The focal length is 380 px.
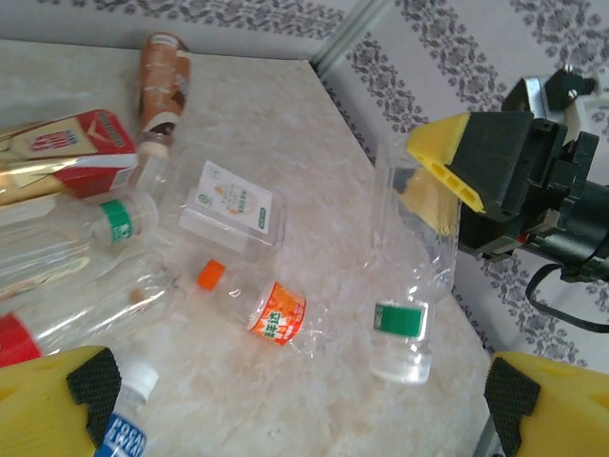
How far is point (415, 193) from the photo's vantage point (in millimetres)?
251

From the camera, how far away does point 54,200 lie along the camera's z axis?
30.8cm

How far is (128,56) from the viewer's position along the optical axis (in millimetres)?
472

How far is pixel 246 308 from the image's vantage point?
0.416m

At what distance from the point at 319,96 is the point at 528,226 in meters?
0.552

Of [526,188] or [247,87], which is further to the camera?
[247,87]

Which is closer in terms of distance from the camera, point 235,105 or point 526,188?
point 526,188

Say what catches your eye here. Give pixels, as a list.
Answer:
- clear bottle (407, 243)

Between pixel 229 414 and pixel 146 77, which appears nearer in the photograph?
pixel 229 414

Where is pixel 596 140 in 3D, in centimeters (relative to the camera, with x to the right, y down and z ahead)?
(16.8, -5.2, 20.9)

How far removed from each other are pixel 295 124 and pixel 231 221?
0.294 meters

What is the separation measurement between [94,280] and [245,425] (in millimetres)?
196

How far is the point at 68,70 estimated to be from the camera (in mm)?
412

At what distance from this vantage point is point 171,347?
1.148 ft

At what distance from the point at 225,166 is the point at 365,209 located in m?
0.261

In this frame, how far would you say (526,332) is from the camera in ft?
2.261

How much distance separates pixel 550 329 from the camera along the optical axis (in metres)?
0.661

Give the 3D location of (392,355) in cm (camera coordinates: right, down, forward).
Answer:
(6.1, 8.0, 24.0)
